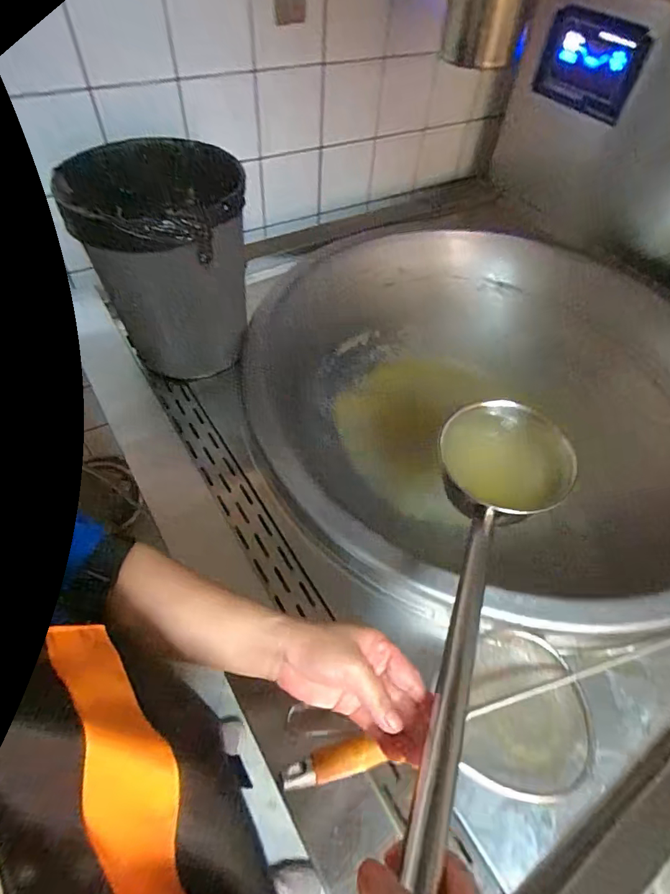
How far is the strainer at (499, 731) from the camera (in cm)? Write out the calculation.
Endpoints: (305, 731), (593, 747)
Actual span ≈ 29.2 cm
Span in the image = √((593 − 305)² + (747 − 731)²) = 288 px
Focal length ≈ 450 px
Depth = focal length × actual span / span in the image = 450 × 29.2 / 288 = 45.6 cm
